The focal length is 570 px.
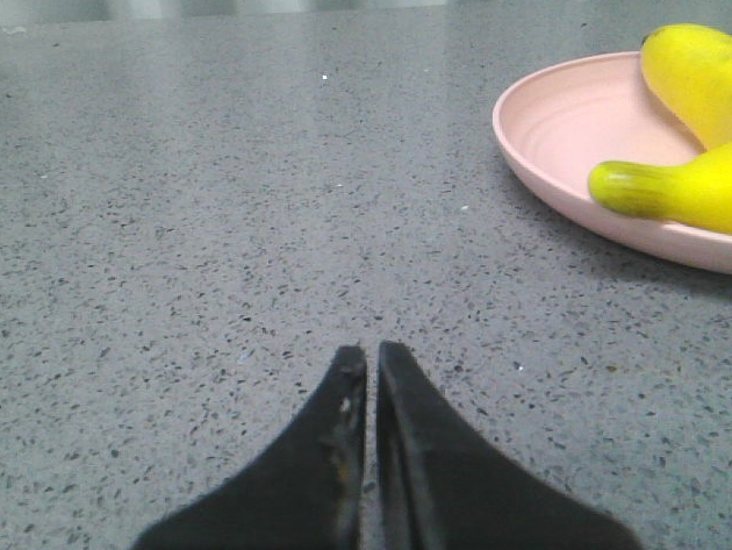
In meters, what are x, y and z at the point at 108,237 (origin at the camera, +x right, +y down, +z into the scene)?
(-0.111, -0.016, 0.248)

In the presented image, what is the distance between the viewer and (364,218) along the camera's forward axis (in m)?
0.25

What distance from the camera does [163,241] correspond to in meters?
0.24

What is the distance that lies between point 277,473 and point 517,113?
0.26 m

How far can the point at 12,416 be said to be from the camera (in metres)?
0.17

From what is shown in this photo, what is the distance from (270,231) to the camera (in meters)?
0.24

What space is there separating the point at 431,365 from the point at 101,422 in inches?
3.84

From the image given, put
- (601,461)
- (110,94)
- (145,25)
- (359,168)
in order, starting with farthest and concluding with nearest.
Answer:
1. (145,25)
2. (110,94)
3. (359,168)
4. (601,461)

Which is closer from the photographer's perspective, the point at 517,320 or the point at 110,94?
the point at 517,320

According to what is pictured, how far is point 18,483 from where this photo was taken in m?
0.15

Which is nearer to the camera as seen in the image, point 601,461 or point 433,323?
point 601,461

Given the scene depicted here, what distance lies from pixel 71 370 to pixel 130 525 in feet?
0.21

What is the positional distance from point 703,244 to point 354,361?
0.439 feet

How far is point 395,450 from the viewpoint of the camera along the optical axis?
8.4cm

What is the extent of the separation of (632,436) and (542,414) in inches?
0.90

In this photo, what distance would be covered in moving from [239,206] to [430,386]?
7.47 inches

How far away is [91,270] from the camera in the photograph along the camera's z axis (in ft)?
0.75

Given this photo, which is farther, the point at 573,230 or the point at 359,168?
the point at 359,168

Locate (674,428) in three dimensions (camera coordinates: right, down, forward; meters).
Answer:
(0.082, 0.041, 0.155)

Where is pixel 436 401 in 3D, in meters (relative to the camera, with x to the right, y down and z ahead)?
(0.011, 0.019, 0.088)

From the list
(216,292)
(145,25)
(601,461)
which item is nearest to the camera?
(601,461)

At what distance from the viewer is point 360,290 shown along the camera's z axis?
209 millimetres

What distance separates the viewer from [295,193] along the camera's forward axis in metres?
0.27
